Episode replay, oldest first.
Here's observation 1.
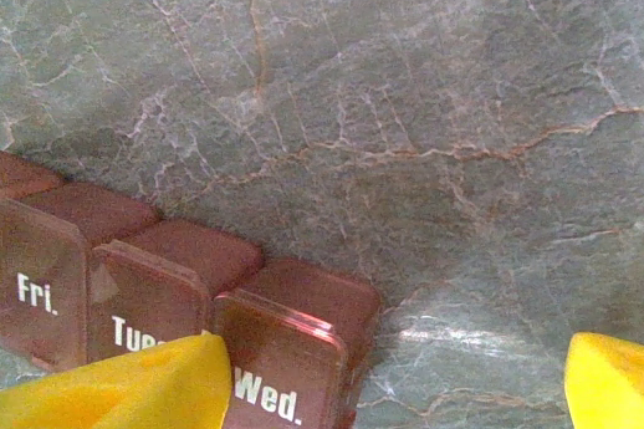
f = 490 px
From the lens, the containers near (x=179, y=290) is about ninety-two millimetres away.
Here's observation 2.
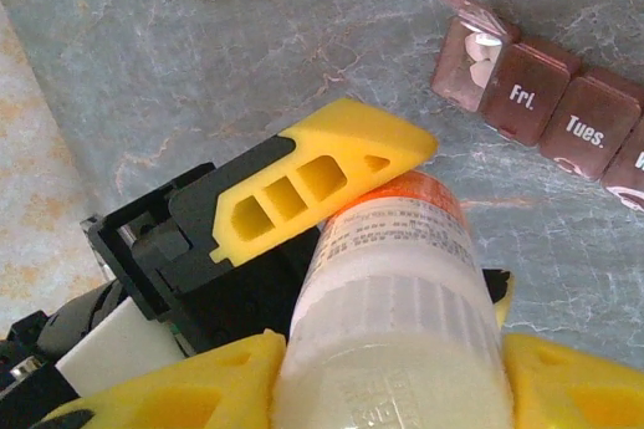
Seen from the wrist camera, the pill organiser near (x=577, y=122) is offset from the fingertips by seventy-one millimetres to the right.
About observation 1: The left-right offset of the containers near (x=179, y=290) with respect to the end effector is forty-one millimetres to the left.
